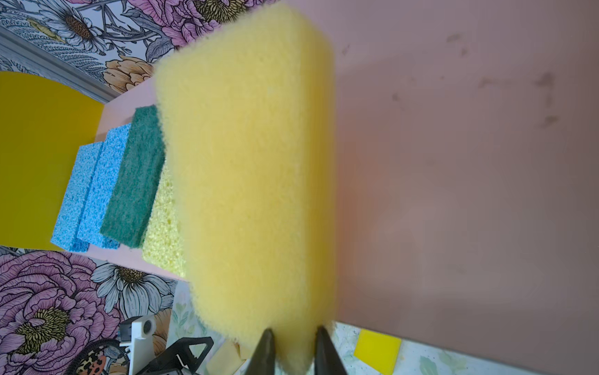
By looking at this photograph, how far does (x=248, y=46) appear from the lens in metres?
0.08

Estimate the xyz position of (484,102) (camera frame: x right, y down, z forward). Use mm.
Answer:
(73, -31, 97)

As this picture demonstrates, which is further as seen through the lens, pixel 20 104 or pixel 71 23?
pixel 71 23

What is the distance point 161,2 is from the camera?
462 millimetres

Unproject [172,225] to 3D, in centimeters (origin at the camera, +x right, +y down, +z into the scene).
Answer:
(-9.0, 2.5, 16.0)

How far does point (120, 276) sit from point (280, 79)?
2.823 ft

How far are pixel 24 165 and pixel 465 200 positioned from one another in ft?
1.41

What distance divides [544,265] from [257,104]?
108 mm

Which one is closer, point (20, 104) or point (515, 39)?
point (515, 39)

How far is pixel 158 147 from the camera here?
0.623 feet

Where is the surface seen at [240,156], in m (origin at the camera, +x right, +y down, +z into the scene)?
(-0.022, -0.011, 0.088)

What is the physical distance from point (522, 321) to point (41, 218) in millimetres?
438

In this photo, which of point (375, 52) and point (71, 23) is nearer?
point (375, 52)

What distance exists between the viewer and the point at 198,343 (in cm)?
42.0

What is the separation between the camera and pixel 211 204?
9.6cm

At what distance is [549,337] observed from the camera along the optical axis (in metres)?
0.07

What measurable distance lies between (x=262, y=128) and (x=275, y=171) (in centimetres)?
1.5

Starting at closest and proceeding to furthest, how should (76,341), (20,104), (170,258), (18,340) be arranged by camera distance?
(170,258), (20,104), (18,340), (76,341)

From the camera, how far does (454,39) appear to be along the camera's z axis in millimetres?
111

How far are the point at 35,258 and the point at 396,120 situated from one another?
828 mm

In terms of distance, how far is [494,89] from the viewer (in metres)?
0.10

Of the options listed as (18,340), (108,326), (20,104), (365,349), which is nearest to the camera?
(20,104)

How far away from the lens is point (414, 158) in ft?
0.34
